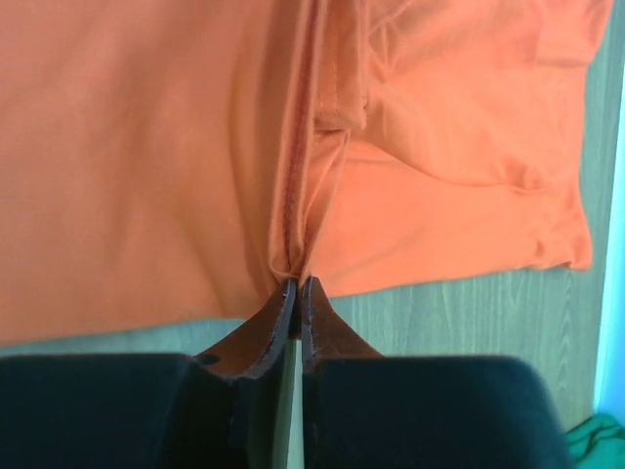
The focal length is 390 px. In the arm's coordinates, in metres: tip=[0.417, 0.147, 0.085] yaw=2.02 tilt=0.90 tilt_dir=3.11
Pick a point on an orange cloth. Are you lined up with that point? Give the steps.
Orange cloth: at (200, 150)
Where the gripper would land if lowered straight down: (270, 274)
Error right in the image ≈ -0.027 m
Error up in the image ≈ 0.054 m
Image right, in the arm's axes = (cos(yaw), sin(yaw)) = (cos(2.02), sin(2.02)) = (-0.434, 0.901)
Image up, in the arm's axes = (-sin(yaw), cos(yaw)) = (-0.901, -0.434)
Move = error right × image right + error up × image up = -0.027 × (-0.434, 0.901) + 0.054 × (-0.901, -0.434) = (-0.037, -0.048) m
Goal = tip + move = (0.417, 0.147) + (-0.037, -0.048) = (0.380, 0.099) m
Distance to move = √((-0.037)² + (-0.048)²) = 0.061 m
Lined up (within 0.02 m)? 0.061 ≥ 0.02, so no
